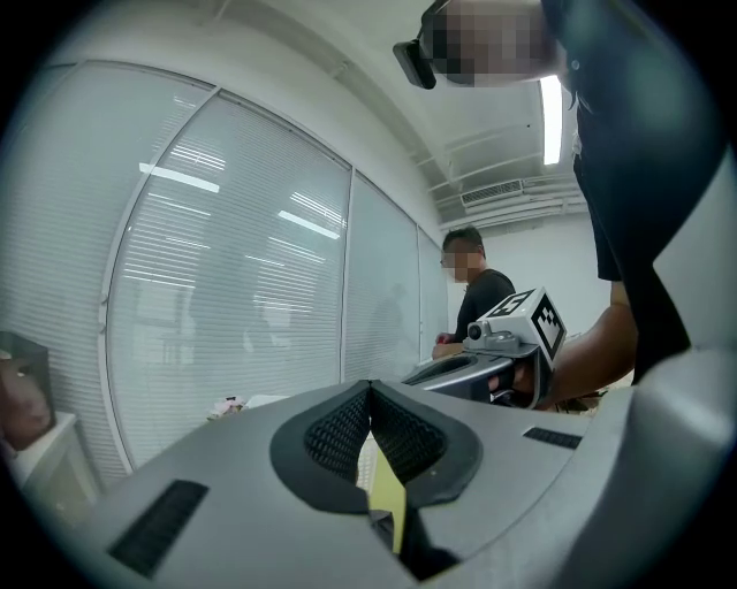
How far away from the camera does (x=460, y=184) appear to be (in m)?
2.202

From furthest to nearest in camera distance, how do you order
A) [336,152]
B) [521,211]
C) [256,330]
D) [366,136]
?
[521,211], [366,136], [336,152], [256,330]

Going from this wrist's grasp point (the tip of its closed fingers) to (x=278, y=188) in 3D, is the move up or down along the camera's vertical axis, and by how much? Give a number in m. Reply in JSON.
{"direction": "up", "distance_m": 0.606}

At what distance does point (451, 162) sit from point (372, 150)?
1.276 meters

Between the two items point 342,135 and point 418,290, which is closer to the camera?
point 342,135

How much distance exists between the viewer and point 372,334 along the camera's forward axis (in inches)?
46.48

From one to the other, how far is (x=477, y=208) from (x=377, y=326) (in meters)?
2.241

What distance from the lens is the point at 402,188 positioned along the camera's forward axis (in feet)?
5.675

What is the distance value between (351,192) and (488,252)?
2.419 metres

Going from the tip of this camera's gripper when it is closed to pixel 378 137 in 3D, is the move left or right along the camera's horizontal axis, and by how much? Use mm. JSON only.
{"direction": "right", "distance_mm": 87}

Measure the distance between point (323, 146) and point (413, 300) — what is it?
1499mm

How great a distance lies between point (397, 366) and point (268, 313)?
1091 mm

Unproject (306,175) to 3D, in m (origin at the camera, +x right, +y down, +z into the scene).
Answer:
(-0.373, -0.714, 0.886)

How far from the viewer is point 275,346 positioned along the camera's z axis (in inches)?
28.12

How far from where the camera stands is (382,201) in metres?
1.427

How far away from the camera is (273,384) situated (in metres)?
0.681

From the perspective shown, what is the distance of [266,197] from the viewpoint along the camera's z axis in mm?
713

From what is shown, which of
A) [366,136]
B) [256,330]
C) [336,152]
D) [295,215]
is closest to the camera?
[256,330]

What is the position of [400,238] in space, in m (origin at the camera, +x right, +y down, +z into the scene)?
(0.288, -0.528, 1.575)

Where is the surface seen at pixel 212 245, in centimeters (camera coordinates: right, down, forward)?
(-62.4, -19.6, 53.9)

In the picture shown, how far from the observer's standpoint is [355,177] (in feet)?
3.852

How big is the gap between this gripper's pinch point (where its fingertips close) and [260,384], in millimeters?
795

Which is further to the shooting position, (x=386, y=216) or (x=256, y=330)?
(x=386, y=216)

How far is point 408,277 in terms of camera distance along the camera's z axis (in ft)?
5.330

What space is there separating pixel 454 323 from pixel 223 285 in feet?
8.696

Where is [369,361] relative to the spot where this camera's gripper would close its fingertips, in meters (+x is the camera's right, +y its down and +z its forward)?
(-0.011, 0.402, 1.020)
